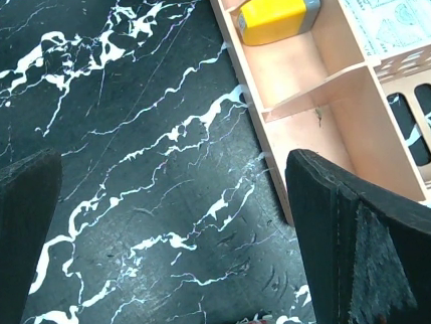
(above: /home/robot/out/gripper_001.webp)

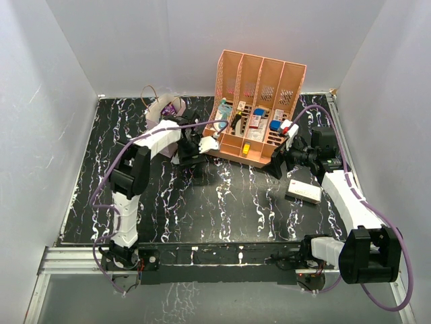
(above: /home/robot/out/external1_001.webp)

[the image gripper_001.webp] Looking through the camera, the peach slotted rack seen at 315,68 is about 29.2 cm away.
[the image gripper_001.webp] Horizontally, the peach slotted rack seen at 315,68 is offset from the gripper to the right.
